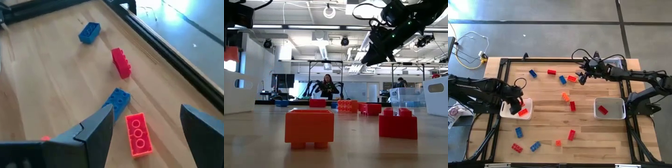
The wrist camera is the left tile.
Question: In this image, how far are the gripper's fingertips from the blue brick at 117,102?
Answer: 17.4 cm

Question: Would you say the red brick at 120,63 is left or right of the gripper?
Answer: left

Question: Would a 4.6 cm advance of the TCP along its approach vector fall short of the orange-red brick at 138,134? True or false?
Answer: true

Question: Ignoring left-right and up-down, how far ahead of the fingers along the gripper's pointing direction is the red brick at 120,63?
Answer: 22.1 cm

